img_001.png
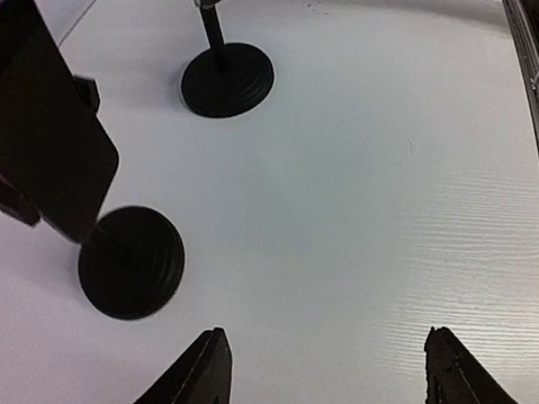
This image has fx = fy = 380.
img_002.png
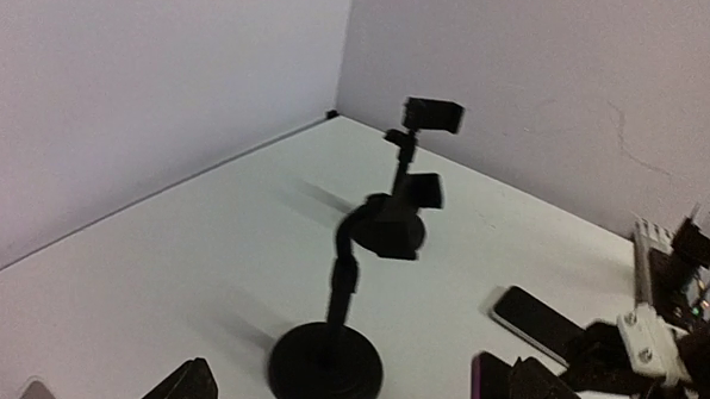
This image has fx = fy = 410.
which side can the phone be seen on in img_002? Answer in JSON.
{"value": "right"}

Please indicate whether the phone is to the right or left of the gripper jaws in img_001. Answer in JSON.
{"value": "left"}

